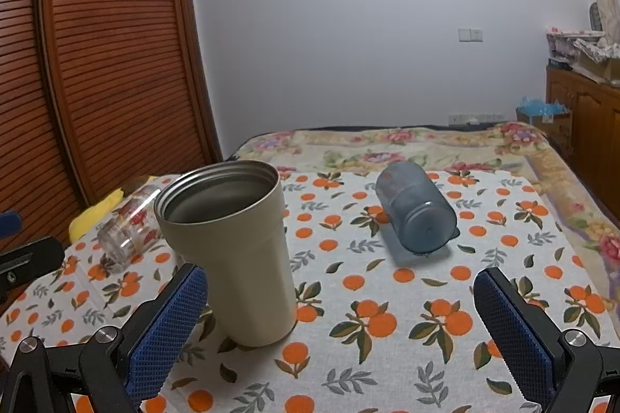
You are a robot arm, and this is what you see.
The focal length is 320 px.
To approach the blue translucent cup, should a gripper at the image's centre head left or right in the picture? right
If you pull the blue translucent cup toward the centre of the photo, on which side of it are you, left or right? left
